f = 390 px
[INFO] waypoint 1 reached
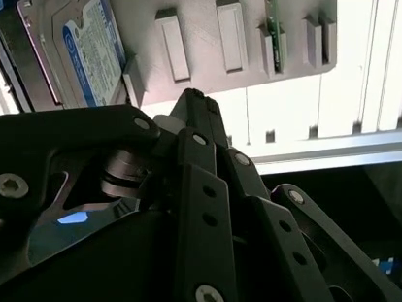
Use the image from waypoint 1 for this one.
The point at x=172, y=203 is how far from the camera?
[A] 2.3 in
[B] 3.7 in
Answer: [B] 3.7 in
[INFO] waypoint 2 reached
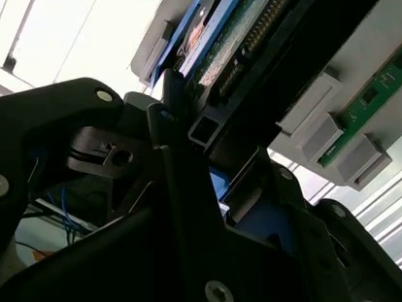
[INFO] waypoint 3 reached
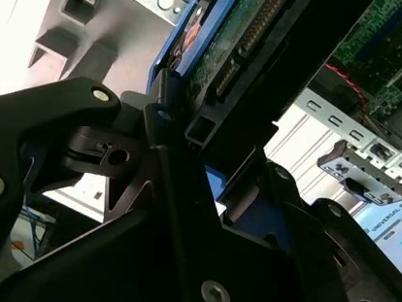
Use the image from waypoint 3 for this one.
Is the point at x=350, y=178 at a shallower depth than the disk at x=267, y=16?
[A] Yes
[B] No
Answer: [B] No
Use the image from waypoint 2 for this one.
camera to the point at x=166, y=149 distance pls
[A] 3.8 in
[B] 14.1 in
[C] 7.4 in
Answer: [A] 3.8 in
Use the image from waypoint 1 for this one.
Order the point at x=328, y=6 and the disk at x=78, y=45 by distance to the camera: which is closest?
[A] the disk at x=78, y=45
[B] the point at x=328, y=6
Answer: [A] the disk at x=78, y=45
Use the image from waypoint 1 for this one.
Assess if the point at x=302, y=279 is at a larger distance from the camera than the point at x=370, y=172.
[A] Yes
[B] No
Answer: [B] No
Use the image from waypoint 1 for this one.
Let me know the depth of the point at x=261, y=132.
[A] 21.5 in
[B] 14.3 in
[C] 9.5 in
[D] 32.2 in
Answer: [B] 14.3 in
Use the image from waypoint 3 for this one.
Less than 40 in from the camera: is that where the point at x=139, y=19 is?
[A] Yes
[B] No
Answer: [A] Yes
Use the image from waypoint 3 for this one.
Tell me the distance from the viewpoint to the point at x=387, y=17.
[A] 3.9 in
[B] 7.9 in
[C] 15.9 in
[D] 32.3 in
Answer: [C] 15.9 in
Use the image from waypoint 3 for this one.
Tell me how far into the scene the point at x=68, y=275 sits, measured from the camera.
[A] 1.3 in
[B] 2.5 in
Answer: [B] 2.5 in
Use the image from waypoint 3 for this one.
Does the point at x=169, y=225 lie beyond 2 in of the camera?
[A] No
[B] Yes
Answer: [B] Yes
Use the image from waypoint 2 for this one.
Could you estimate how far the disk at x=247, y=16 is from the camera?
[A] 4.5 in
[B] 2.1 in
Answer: [A] 4.5 in
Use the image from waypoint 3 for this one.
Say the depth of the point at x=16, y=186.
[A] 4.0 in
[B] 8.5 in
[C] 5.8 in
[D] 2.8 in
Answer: [D] 2.8 in
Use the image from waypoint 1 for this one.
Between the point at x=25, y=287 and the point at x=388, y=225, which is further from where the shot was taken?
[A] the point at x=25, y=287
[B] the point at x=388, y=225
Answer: [B] the point at x=388, y=225
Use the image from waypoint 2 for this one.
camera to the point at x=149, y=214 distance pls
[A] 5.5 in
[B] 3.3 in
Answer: [B] 3.3 in
